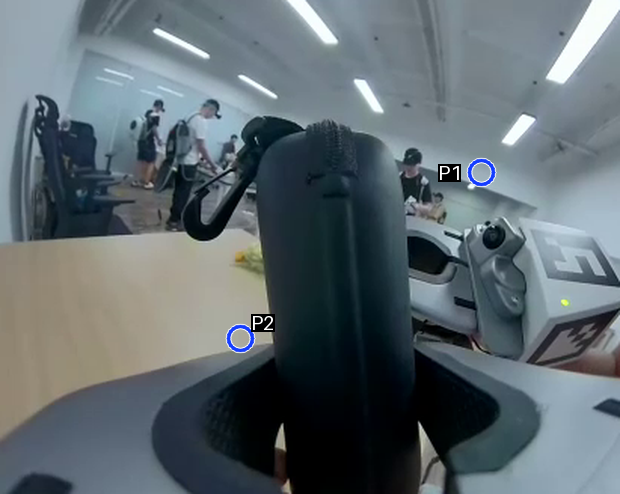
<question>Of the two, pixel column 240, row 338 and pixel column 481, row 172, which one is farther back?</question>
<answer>pixel column 481, row 172</answer>
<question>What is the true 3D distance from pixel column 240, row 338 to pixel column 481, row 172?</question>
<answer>I'd say 573 cm.</answer>
